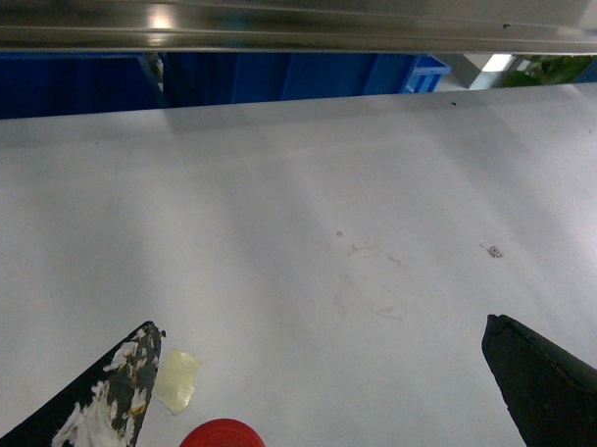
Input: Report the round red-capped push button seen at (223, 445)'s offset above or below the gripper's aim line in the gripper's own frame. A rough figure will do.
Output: 7 cm down
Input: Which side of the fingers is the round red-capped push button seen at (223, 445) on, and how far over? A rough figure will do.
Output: 3 cm left
